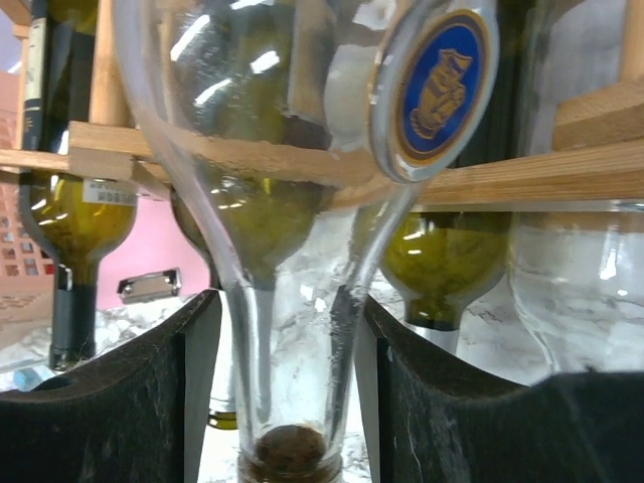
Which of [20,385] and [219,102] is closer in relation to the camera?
[219,102]

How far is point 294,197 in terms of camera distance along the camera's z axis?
0.083 m

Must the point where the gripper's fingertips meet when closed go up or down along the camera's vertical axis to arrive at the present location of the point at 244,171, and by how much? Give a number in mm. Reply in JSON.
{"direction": "up", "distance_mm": 33}

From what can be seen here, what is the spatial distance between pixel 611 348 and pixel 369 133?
0.120 meters

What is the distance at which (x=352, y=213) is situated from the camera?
8.8cm

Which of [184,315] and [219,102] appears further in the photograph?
[184,315]

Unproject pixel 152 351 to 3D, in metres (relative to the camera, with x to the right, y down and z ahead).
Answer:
(-0.035, 0.023, 0.088)

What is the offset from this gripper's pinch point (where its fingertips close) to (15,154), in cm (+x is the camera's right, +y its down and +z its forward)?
(-15.4, -6.7, 7.8)

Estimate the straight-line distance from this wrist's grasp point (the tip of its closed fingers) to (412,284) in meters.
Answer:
0.096

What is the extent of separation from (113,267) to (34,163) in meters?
0.310

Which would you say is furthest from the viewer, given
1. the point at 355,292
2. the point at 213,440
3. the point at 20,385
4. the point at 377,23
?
the point at 20,385

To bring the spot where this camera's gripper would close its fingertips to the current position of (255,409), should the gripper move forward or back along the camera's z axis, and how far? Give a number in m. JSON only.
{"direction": "back", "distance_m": 0.040}

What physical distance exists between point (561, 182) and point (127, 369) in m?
0.085

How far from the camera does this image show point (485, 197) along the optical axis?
0.323ft

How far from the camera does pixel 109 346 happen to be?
20.54 inches

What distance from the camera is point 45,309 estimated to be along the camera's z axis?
55.7 cm

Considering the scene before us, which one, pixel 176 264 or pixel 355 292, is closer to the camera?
pixel 355 292

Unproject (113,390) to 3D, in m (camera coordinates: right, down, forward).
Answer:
(-0.032, 0.023, 0.064)

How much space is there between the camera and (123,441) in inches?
2.50

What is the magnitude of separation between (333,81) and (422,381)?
0.052 meters

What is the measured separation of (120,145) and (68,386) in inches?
3.86

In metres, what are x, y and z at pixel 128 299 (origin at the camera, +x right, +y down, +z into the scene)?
(-0.225, 0.067, 0.493)

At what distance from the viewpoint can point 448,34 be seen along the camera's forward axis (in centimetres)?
7.7

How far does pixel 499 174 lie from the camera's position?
0.094 metres

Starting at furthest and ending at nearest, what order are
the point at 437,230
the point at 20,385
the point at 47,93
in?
1. the point at 20,385
2. the point at 47,93
3. the point at 437,230

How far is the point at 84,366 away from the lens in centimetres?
8.2

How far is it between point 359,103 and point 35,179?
0.269m
